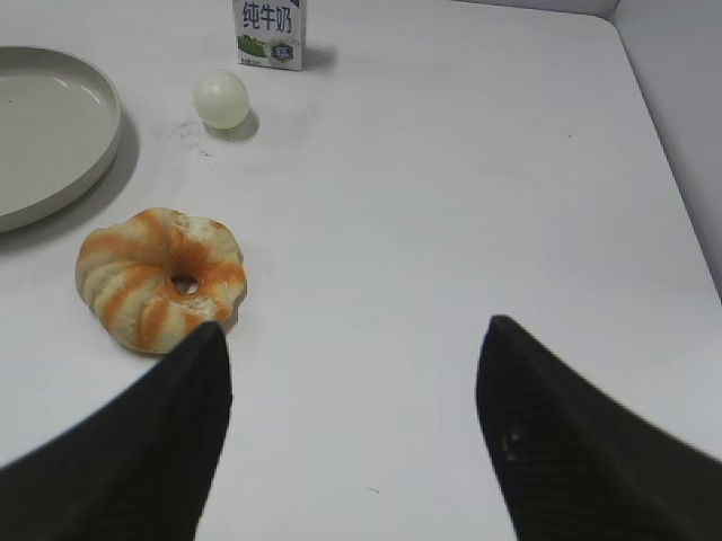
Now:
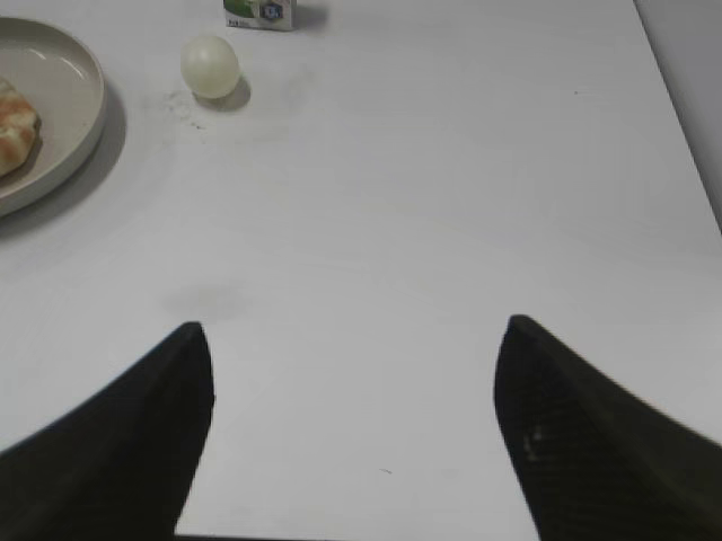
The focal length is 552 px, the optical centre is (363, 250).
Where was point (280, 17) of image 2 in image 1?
[290, 57]
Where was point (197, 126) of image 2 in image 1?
[206, 154]
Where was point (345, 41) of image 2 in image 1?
[351, 81]
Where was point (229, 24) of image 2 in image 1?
[241, 62]
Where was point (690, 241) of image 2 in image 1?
[678, 280]
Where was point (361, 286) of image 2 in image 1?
[355, 311]
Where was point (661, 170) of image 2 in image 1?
[651, 212]
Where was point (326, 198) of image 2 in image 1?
[325, 226]
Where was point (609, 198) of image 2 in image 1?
[599, 236]
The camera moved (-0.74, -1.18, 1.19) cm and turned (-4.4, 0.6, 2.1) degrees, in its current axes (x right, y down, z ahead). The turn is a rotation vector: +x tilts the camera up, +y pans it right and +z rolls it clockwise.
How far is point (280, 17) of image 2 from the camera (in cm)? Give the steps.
Same point in image 1: (290, 57)
Lens distortion: small
Without the rotation = (290, 57) rotated by (4.4, -0.6, -2.1) degrees = (274, 11)
Shift in x = 274 - 280 = -6 px, too small to triangulate
Estimated depth ≈ 48.9 cm
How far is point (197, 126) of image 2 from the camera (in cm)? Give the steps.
Same point in image 1: (206, 154)
Lens distortion: small
Without the rotation = (206, 154) rotated by (4.4, -0.6, -2.1) degrees = (193, 115)
Shift in y = 115 - 126 = -11 px
Pixels from centre = 115 - 250 = -135 px
Depth = (focal length × move down - pixels from centre × move ahead) / shift = (552 × (-1.18) - (-135) × 1.19) / (-11) = (-651.36 - (-160.65)) / (-11) = -490.71 / (-11) = 44.6 cm
